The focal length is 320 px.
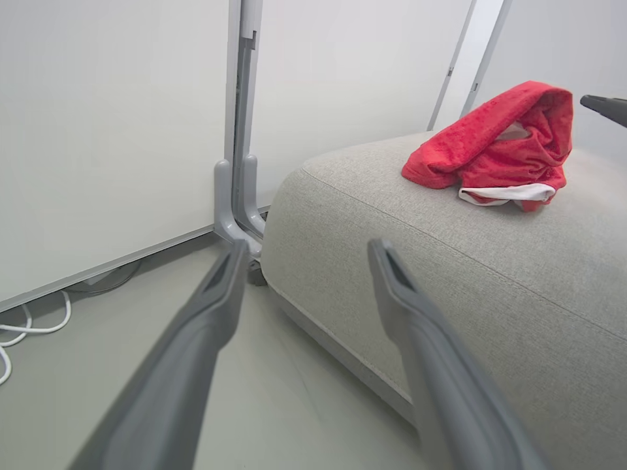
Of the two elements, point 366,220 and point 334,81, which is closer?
point 366,220

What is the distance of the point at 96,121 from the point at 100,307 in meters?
0.357

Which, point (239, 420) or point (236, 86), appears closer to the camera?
point (239, 420)

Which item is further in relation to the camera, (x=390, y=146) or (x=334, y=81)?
(x=334, y=81)

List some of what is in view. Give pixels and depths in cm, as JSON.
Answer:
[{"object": "clothing", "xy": [500, 143], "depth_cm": 38.7}, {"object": "grey panel post", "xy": [240, 130], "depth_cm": 71.4}]

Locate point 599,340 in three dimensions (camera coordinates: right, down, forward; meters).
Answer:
(0.265, 0.098, 0.284)

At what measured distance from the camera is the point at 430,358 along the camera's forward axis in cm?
6.1

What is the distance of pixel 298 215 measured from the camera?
490 millimetres

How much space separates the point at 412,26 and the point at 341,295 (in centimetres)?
96.8

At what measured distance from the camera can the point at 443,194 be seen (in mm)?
427

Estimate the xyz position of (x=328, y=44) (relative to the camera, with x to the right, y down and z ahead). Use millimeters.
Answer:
(39, -474, 770)

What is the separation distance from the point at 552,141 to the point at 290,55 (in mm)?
563

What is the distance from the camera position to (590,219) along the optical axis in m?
0.421

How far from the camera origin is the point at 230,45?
594 millimetres

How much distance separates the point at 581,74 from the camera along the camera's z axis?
1.039 meters

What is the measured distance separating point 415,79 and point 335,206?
966 mm

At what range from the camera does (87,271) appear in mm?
593

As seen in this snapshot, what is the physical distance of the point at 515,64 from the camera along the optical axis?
1.176 m
